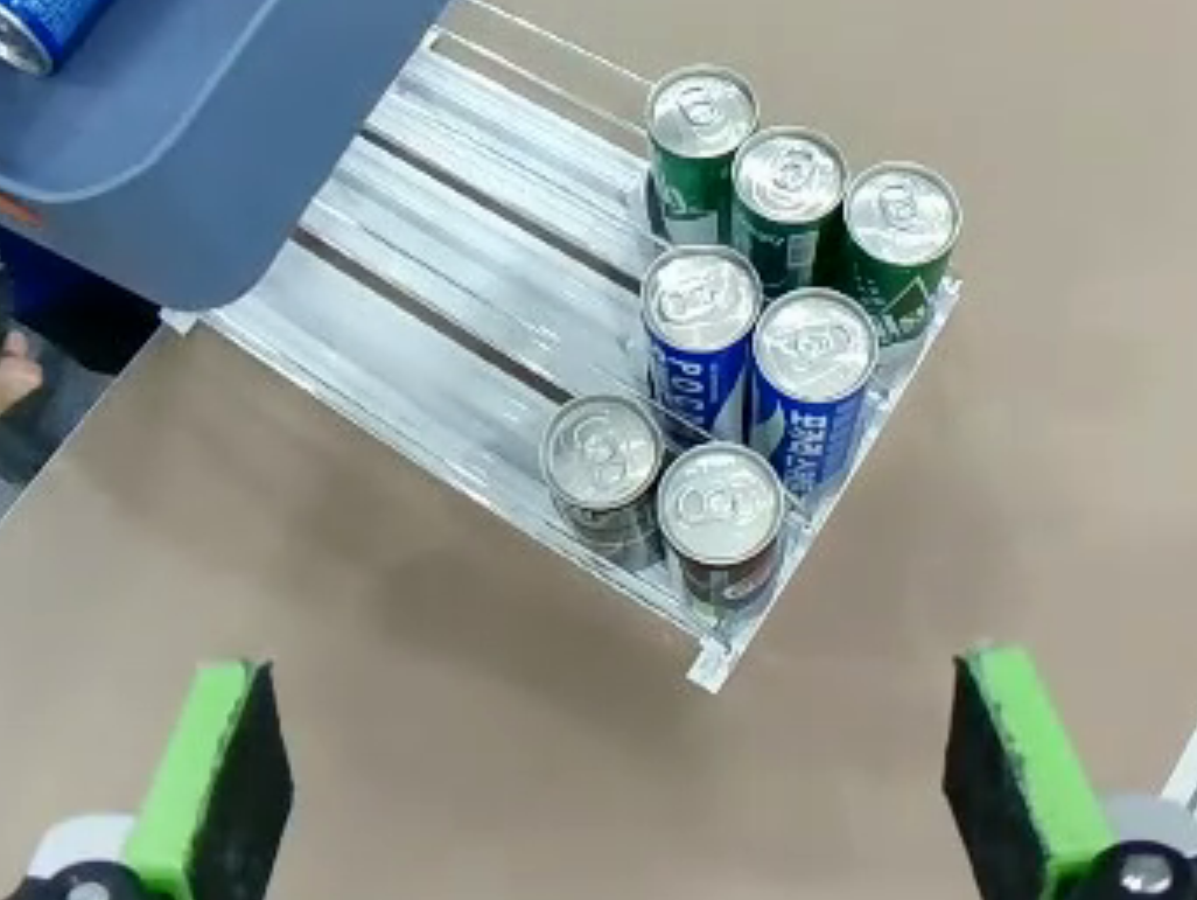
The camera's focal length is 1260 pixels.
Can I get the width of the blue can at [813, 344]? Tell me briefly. The real-world width of the blue can at [813, 344] is close to 4.4 cm.
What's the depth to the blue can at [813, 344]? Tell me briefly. In this image, the depth of the blue can at [813, 344] is roughly 51.4 cm.
